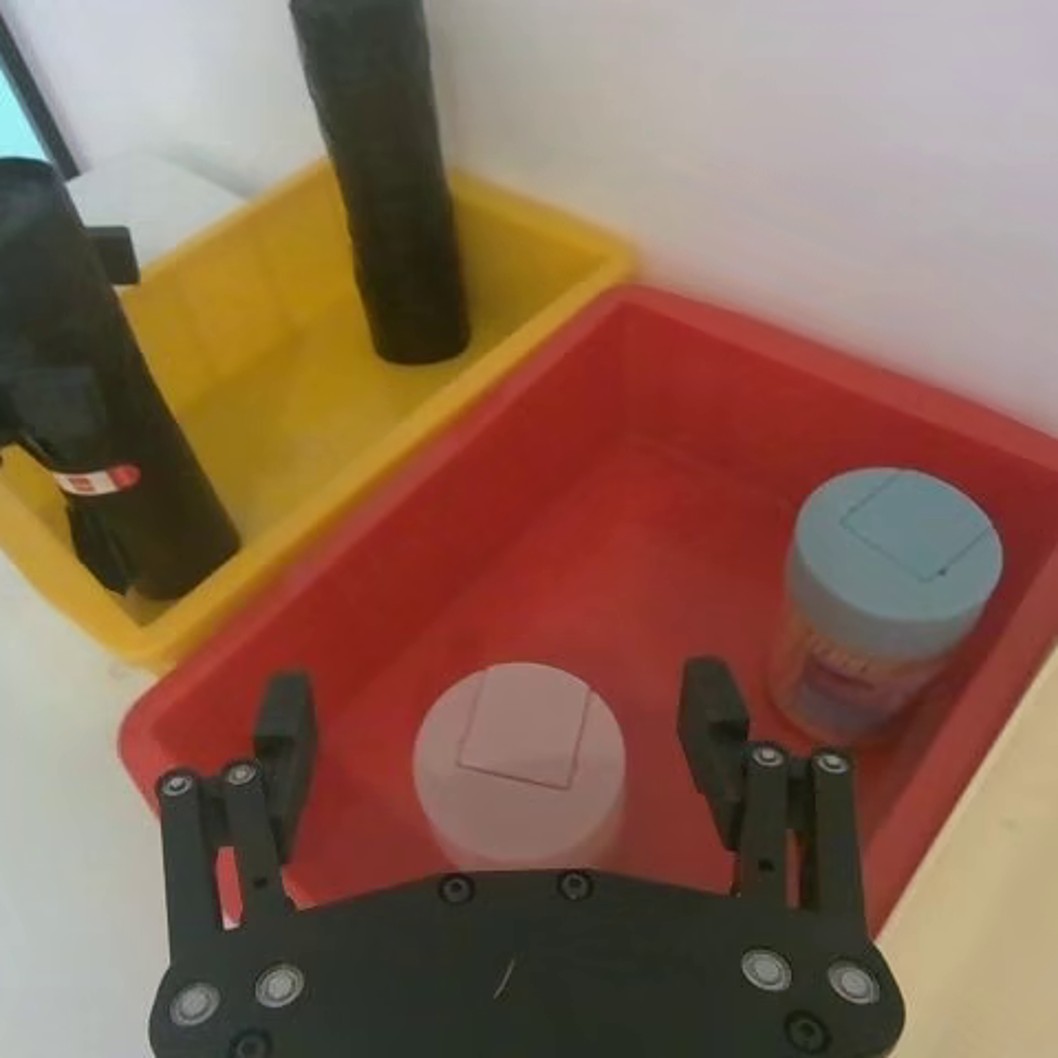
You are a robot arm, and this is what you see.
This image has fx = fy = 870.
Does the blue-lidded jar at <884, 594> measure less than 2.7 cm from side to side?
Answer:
No
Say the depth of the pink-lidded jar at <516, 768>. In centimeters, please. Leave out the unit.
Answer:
19.7
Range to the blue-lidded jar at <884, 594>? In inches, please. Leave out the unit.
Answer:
8.3
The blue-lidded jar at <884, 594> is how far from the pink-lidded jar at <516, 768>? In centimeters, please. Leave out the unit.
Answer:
10.0
